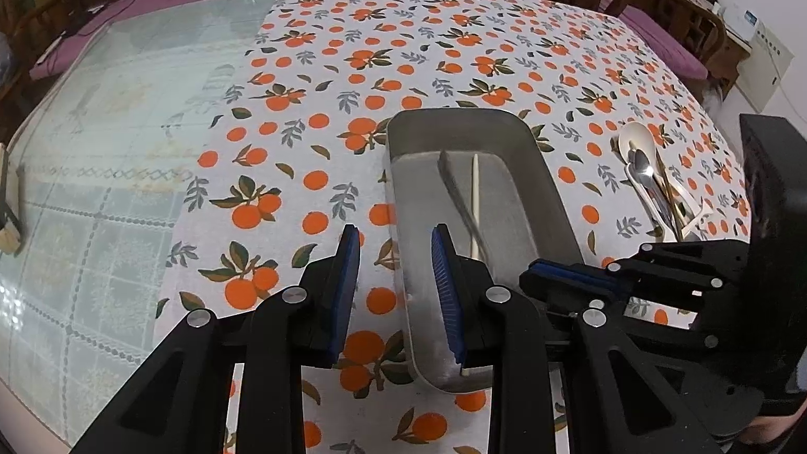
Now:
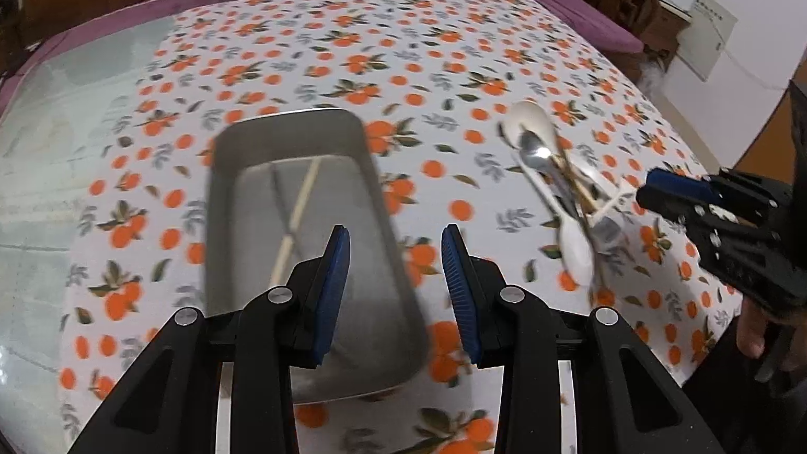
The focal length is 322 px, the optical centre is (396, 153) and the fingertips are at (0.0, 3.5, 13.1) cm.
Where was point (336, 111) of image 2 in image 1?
[499, 112]
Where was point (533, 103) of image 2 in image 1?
[639, 124]
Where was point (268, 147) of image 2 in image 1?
[429, 138]
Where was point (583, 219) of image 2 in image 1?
[677, 232]
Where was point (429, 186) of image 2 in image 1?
[565, 190]
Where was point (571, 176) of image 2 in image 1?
[668, 194]
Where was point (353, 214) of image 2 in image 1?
[510, 210]
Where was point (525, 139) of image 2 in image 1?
[635, 156]
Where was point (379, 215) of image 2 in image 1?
[544, 214]
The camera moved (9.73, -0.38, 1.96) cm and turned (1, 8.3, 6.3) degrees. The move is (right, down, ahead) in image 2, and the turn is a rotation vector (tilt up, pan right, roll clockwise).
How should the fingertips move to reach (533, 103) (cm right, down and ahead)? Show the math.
Match in image 1: (639, 124)
Lens distortion: too large to triangulate
Depth by eye: about 32.6 cm
Right of the camera: about 14.9 cm
Down from the camera: about -5.5 cm
Offset = (right, down, depth) - fingertips = (14.9, -5.5, 32.6) - (0.0, 3.5, 13.1) = (14.9, -9.0, 19.5) cm
Between the fingers? no
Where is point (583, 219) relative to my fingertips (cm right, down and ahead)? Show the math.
Match in image 1: (677, 232)
Lens distortion: too large to triangulate
Depth by eye: about 26.1 cm
Right of the camera: about 17.5 cm
Down from the camera: about 6.2 cm
Offset = (right, down, depth) - fingertips = (17.5, 6.2, 26.1) - (0.0, 3.5, 13.1) = (17.5, 2.7, 13.0) cm
Between the fingers? no
